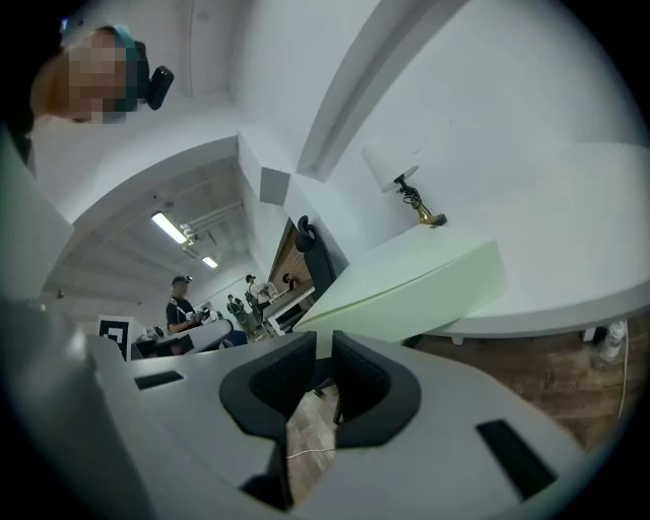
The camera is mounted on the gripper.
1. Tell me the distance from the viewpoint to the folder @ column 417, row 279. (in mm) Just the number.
123
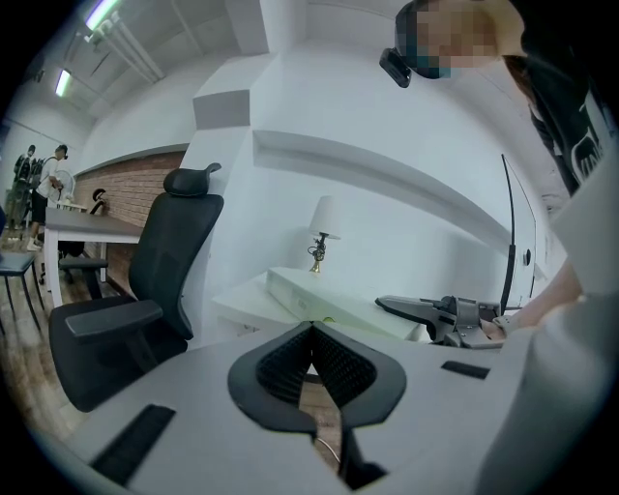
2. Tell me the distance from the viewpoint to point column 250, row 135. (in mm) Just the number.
664
